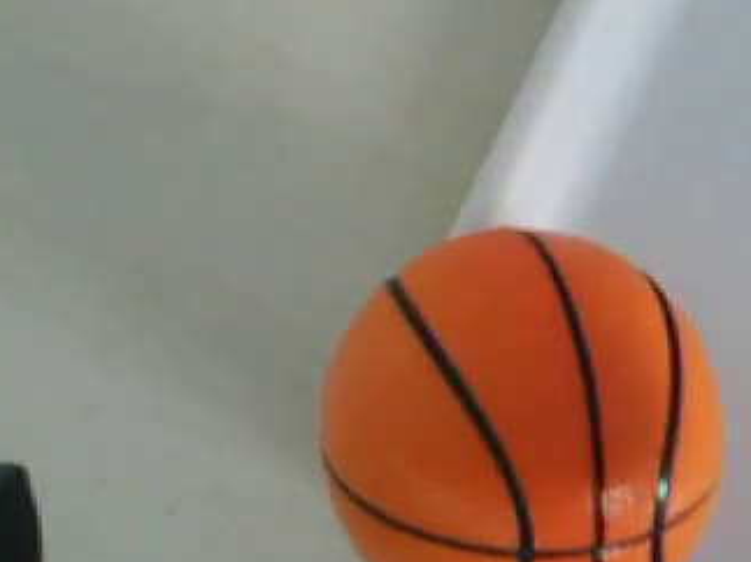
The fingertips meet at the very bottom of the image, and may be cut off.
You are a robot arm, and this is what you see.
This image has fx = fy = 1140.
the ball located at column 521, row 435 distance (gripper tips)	24 millimeters
